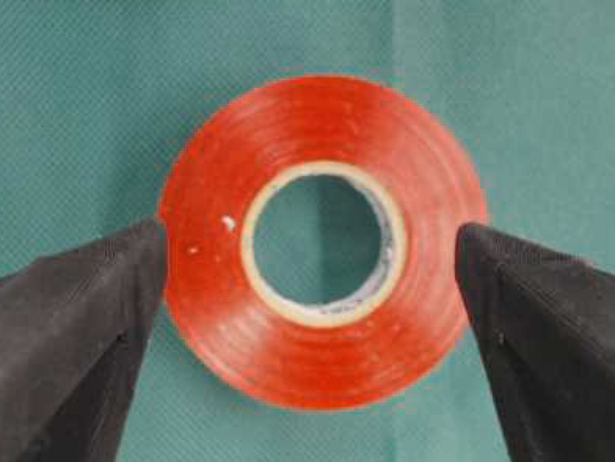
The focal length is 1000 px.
Find the distance between the surface at (35, 18) and the camera. Answer: 22.9 cm.
What depth does the camera see the surface at (480, 414) at? Answer: 24.5 cm.
The surface at (328, 319): more than 50 cm from the lens or not? (Y/N) Answer: N.
